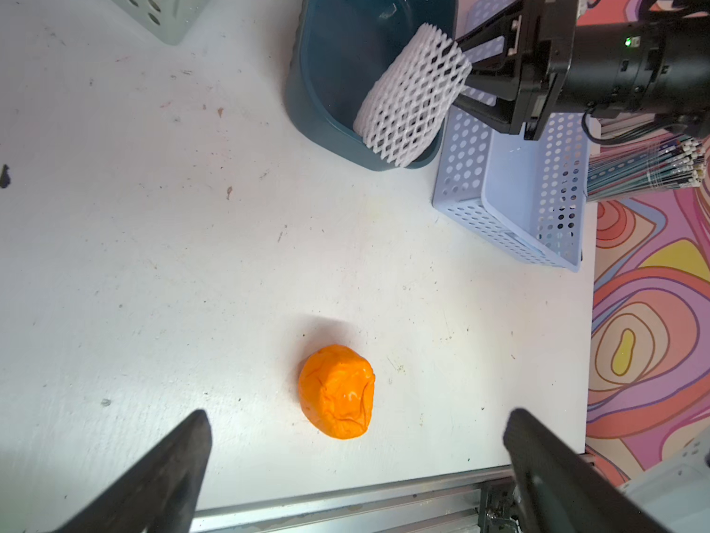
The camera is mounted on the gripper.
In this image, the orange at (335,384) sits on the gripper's left.
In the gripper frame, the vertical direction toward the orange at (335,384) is down.
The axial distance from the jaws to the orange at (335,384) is 12 cm.
